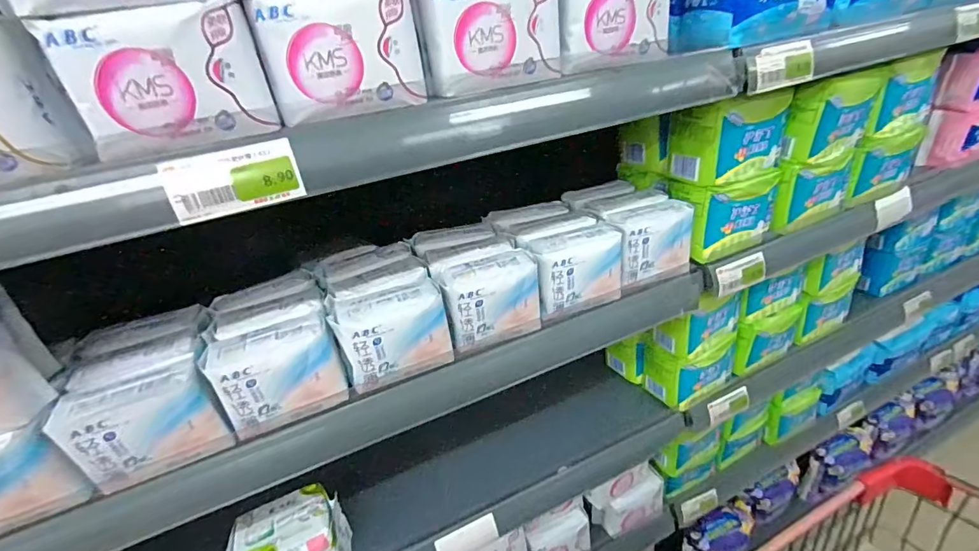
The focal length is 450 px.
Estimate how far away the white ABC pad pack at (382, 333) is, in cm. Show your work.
Endpoints: (338, 344), (444, 304)
Actual size ≈ 11.3 cm
Size in the image = √((444 − 338)² + (344 − 304)²) = 113 px
Distance = focal length × actual size ÷ size in the image = 450 × 11.3 ÷ 113 = 45.0 cm
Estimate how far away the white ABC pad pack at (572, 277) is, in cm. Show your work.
Endpoints: (539, 280), (622, 258)
Actual size ≈ 9.8 cm
Size in the image = √((622 − 539)² + (280 − 258)²) = 86 px
Distance = focal length × actual size ÷ size in the image = 450 × 9.8 ÷ 86 = 51.3 cm
